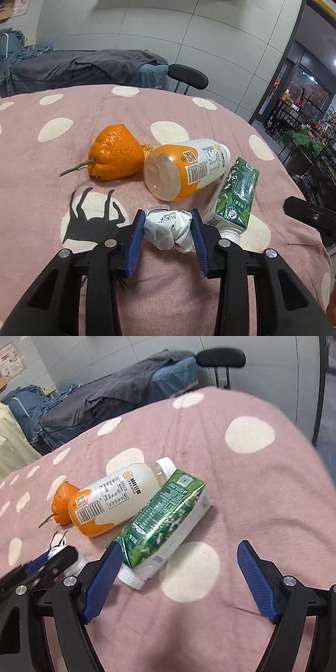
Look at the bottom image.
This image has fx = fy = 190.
Q1. Looking at this photo, what's the depth of pixel column 105, row 353?
(a) 48.4 in
(b) 105.9 in
A1. a

Q2. Camera distance of pixel column 129, row 572?
(a) 6.9 in
(b) 13.4 in
A2. a

Q3. Which one is closer to the lens, pixel column 104, row 474 or the green carton at pixel column 165, row 521, in this image?
(a) the green carton at pixel column 165, row 521
(b) pixel column 104, row 474
A3. a

Q4. how far between the green carton at pixel column 165, row 521 and pixel column 102, row 510
(a) 3.0 in
(b) 1.4 in
A4. a

Q5. From where this photo was taken, how far away is pixel column 217, row 374?
(a) 36.0 in
(b) 23.0 in
A5. a

Q6. Straight-line distance, pixel column 169, row 467 to pixel column 207, row 435?
(a) 3.1 in
(b) 5.8 in
(c) 1.7 in
(d) 10.7 in
A6. a

